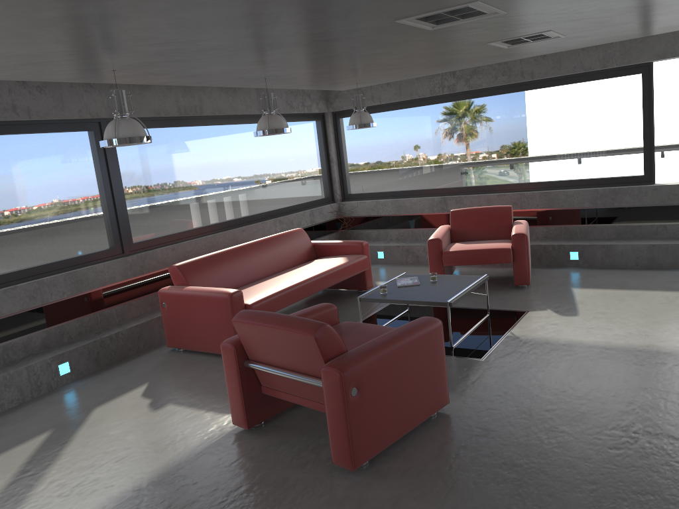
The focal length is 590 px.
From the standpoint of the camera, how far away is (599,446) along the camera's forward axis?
11.2 ft

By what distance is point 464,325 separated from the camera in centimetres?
585

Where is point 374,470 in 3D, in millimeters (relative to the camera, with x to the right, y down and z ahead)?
(207, 1266, 3438)

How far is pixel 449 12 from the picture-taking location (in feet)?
12.7

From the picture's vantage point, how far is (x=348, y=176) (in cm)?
991

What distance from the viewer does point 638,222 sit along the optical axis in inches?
295

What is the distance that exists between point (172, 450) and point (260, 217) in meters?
4.78

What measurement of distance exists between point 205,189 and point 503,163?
4.20m

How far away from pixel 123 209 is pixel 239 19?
12.3ft

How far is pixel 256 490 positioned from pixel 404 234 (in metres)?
6.39

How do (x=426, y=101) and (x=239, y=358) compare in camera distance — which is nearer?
(x=239, y=358)

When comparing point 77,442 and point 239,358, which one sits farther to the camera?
point 77,442

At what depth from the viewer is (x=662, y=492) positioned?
2.94 metres

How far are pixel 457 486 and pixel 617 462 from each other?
89 cm

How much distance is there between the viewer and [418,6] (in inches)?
138

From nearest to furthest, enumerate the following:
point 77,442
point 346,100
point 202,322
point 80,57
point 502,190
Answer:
point 80,57
point 77,442
point 202,322
point 502,190
point 346,100

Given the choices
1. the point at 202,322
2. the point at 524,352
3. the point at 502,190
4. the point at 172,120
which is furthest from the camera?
the point at 502,190

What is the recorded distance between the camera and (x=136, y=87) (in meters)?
6.51

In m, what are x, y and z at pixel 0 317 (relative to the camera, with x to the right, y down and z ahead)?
(-3.06, 0.57, 5.30)

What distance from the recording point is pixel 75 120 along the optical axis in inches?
236

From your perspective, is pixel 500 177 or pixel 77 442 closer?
pixel 77 442

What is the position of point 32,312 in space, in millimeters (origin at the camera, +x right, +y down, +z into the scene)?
(-2892, 547, 5544)

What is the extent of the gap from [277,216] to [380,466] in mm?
5625
